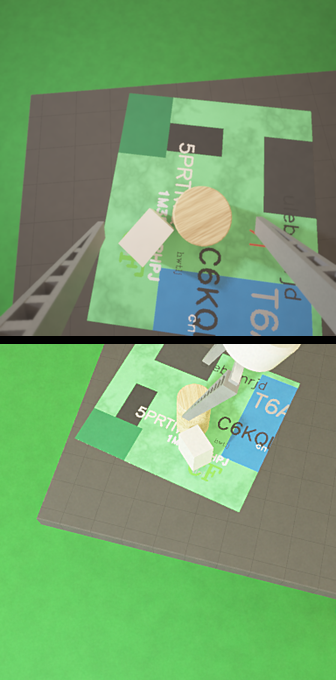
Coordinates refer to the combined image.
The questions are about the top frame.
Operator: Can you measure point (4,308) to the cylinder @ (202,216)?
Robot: 1399 mm
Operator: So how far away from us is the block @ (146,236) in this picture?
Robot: 192 mm
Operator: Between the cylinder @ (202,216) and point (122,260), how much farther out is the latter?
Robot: 58 mm
